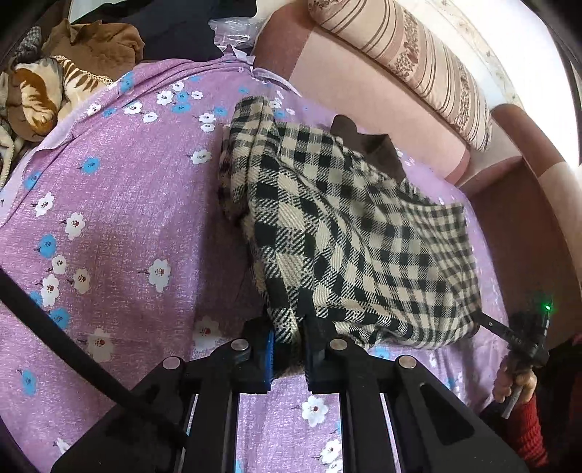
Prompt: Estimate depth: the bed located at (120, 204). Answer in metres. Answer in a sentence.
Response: Looking through the camera, the bed located at (120, 204) is about 0.16 metres away.

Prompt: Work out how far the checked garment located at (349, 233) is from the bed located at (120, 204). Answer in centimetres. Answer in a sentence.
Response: Measured point to point, the checked garment located at (349, 233) and the bed located at (120, 204) are 20 centimetres apart.

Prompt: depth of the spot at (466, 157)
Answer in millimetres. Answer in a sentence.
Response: The spot at (466, 157) lies at roughly 587 millimetres from the camera.

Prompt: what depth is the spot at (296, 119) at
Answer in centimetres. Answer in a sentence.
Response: From the viewpoint of this photo, the spot at (296, 119) is 34 centimetres away.

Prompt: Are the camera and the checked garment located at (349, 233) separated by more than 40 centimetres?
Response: No

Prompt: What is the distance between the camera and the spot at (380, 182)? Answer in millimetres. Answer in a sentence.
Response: The distance from the camera to the spot at (380, 182) is 313 millimetres.

